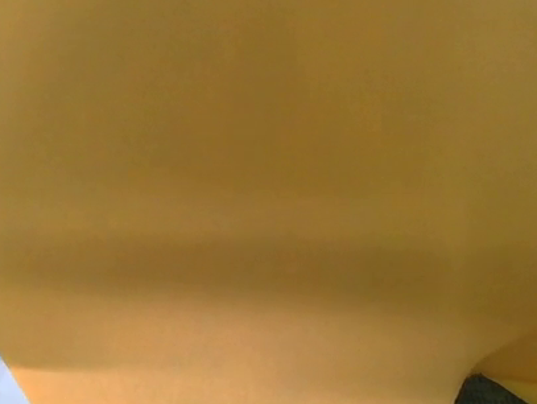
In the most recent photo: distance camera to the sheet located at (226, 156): 8.4 cm
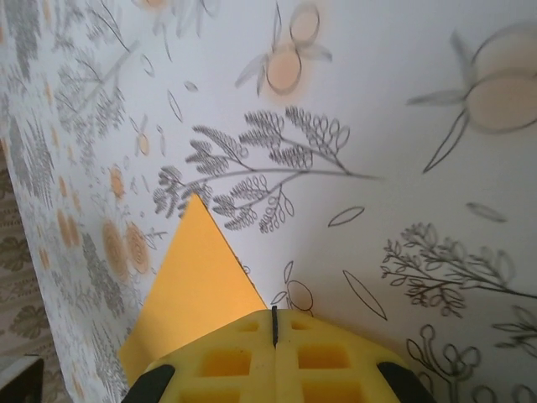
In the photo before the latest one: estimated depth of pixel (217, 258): 9.0 cm
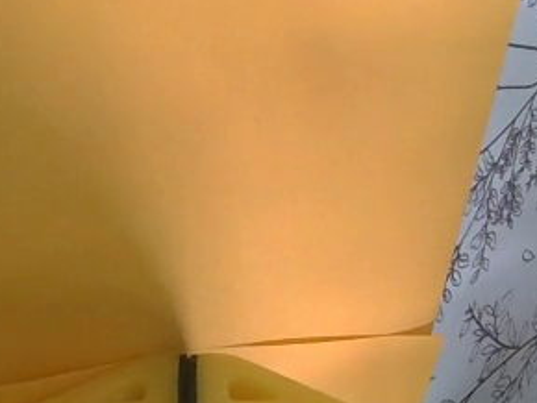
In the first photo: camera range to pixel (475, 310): 9.0 cm
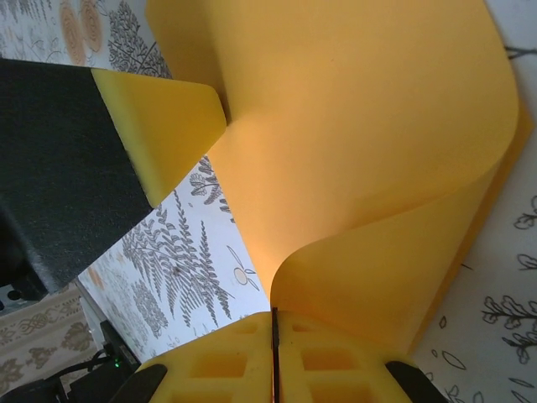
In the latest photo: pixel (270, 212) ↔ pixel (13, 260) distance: 7.4 cm
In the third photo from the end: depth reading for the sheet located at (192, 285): 13.9 cm
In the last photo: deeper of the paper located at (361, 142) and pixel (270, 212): Pixel (270, 212)
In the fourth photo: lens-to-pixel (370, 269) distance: 7.4 cm
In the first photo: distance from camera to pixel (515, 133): 8.1 cm
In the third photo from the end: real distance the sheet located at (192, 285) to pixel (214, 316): 1.7 cm
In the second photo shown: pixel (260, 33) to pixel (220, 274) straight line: 8.0 cm
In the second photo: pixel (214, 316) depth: 13.1 cm
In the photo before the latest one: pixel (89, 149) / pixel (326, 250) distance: 4.6 cm
